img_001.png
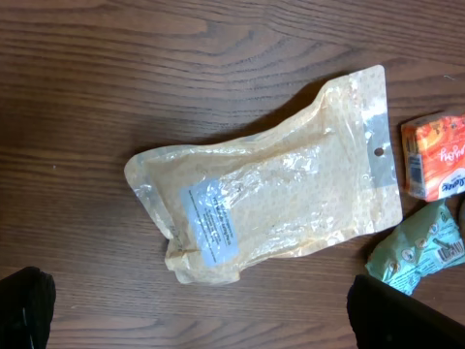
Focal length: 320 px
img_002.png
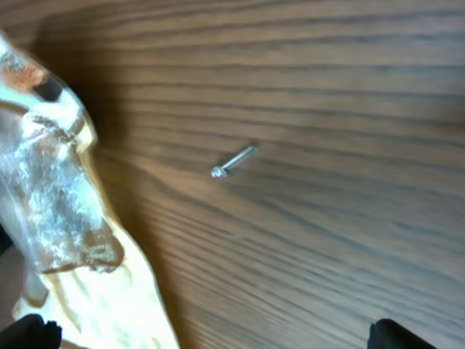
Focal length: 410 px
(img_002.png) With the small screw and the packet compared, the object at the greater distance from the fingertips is the packet.
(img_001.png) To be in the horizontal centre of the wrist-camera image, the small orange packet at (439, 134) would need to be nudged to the left.
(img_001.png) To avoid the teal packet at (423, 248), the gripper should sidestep left.
